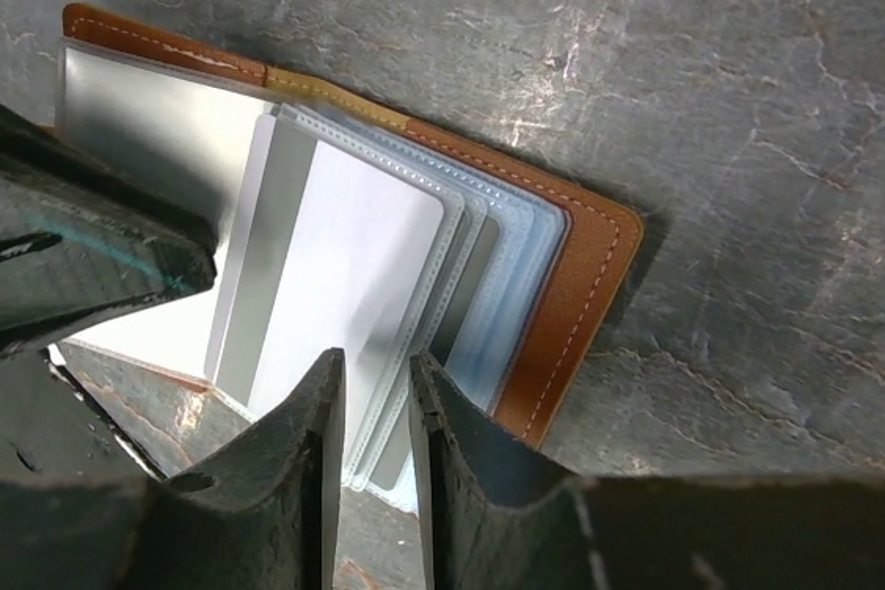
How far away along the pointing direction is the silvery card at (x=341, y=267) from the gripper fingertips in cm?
2.0 centimetres

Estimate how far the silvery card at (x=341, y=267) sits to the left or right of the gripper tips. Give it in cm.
left by 0.8 centimetres

